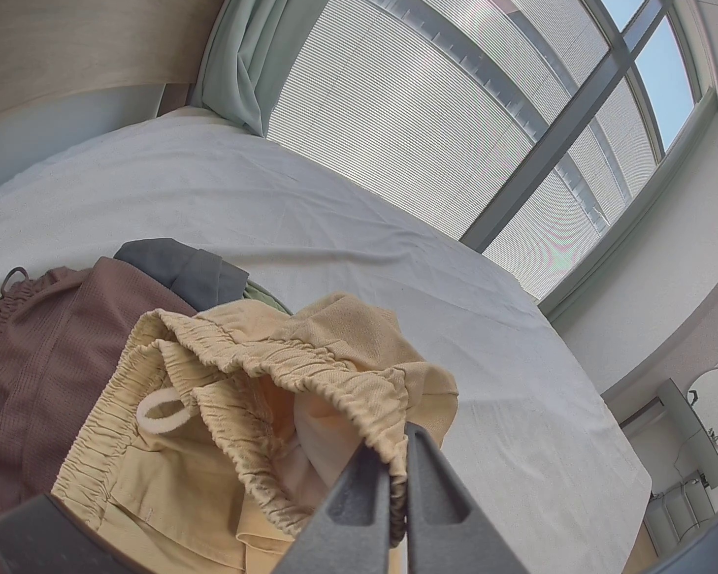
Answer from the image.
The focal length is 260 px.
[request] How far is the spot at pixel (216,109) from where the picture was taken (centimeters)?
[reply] 75.5 cm.
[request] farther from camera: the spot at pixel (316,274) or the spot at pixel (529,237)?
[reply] The spot at pixel (529,237).
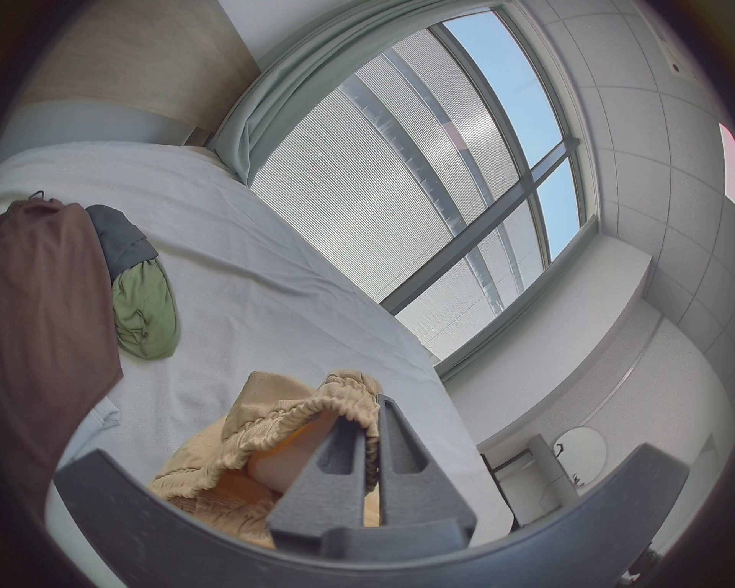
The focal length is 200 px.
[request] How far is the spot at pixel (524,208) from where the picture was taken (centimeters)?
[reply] 135.5 cm.
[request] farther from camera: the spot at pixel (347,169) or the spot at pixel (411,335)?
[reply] The spot at pixel (411,335).
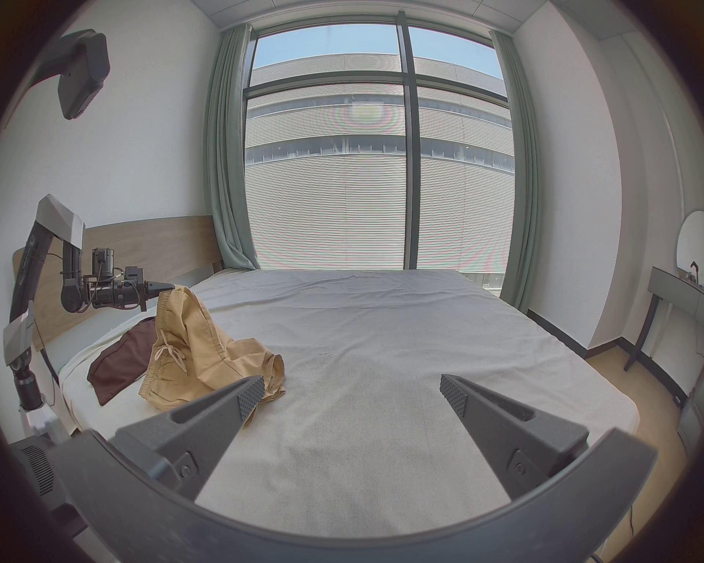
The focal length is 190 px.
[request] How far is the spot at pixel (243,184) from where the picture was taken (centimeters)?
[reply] 126.2 cm.
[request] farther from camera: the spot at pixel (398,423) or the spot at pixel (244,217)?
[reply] The spot at pixel (244,217).
